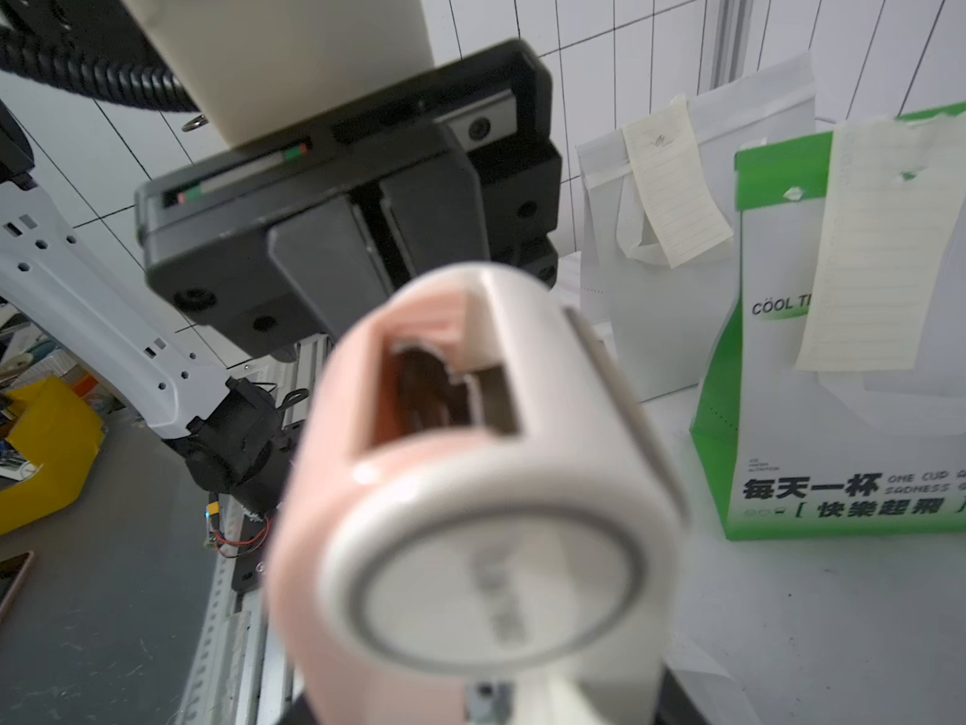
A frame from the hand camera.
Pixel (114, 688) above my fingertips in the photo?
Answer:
No.
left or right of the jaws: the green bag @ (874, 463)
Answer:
Hmm, right.
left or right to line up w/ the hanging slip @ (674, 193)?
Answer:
Pretty sure it's right.
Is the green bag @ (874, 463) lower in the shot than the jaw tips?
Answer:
No.
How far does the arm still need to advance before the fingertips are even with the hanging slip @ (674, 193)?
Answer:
358 mm ahead.
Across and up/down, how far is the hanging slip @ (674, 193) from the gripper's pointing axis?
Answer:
You'd move 173 mm right and 53 mm up.
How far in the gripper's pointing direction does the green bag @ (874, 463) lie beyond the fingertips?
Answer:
Roughly 165 mm.
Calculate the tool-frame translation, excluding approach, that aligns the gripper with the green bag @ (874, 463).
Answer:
Move the gripper 263 mm right and 91 mm down.
